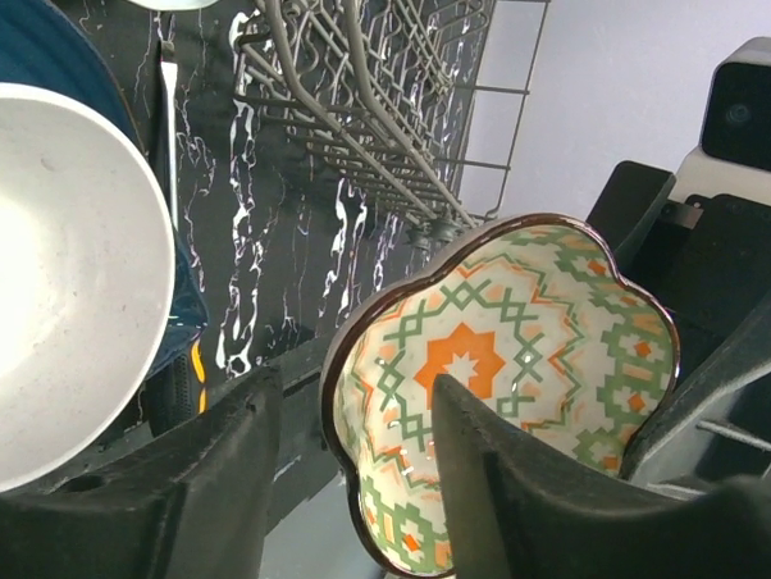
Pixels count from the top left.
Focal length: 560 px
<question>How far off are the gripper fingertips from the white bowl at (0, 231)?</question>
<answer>approximately 5.1 in</answer>
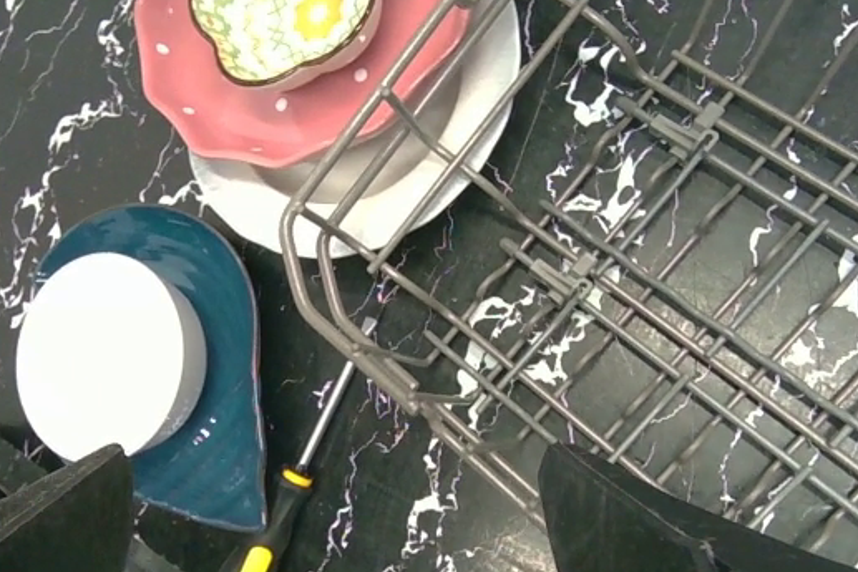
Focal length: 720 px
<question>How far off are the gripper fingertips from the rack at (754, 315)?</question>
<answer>approximately 9.5 in</answer>
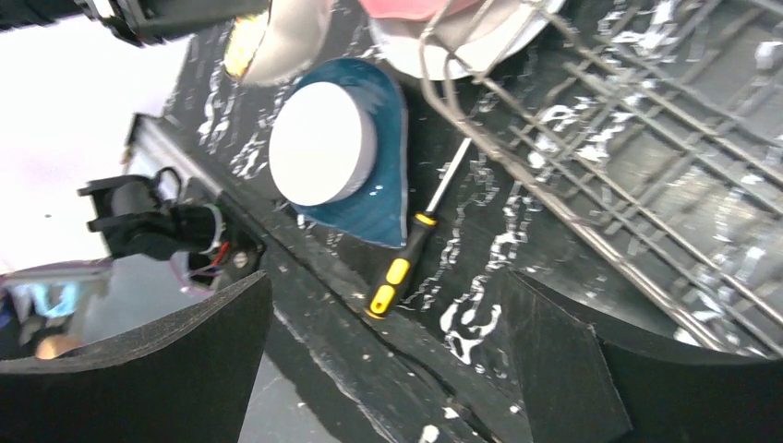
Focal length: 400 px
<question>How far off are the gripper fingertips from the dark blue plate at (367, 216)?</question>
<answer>approximately 8.9 in</answer>
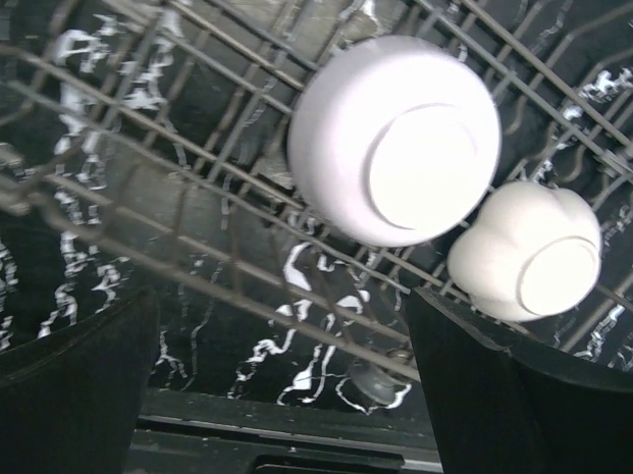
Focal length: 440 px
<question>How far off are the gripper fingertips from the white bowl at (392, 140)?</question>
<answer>approximately 3.7 in</answer>
